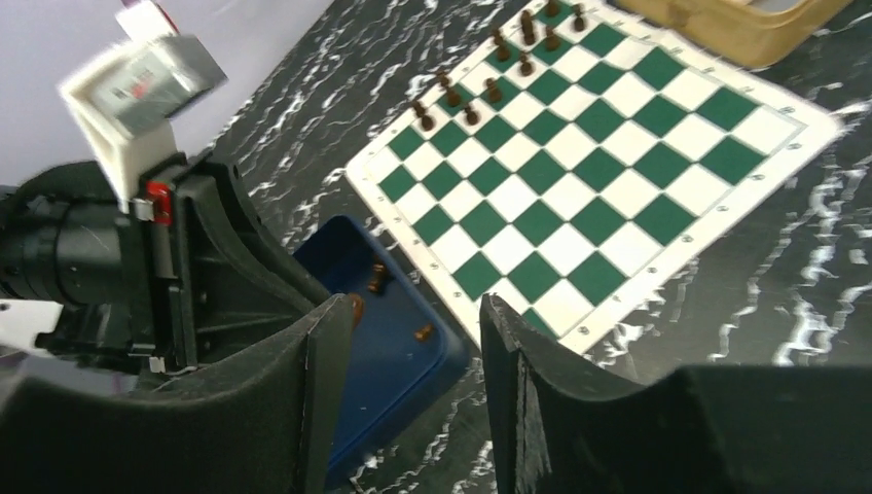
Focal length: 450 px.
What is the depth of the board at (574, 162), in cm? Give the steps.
Actual span: about 33.5 cm
Endpoints: (431, 284), (705, 52)
Span in the image = sqrt((705 - 431)^2 + (284 - 52)^2) = 359 px
Depth = focal length * actual span / span in the image = 450 * 33.5 / 359 = 42.0 cm
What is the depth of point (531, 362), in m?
0.086
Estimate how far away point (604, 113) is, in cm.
42.6
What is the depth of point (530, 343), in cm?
9.7
